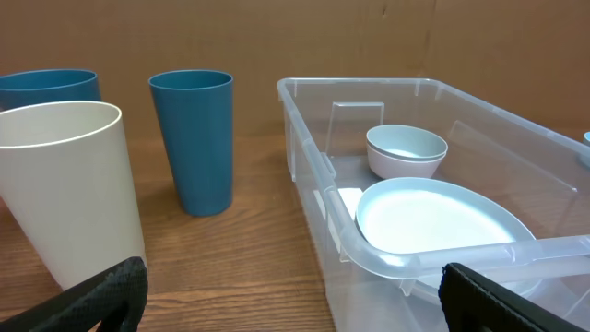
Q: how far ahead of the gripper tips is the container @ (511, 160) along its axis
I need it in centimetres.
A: 25.4
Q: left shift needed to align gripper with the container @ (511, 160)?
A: No
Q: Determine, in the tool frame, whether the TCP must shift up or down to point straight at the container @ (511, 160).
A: down
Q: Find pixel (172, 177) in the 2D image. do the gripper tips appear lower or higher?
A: Lower
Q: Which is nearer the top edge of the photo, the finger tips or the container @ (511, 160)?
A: The container @ (511, 160)
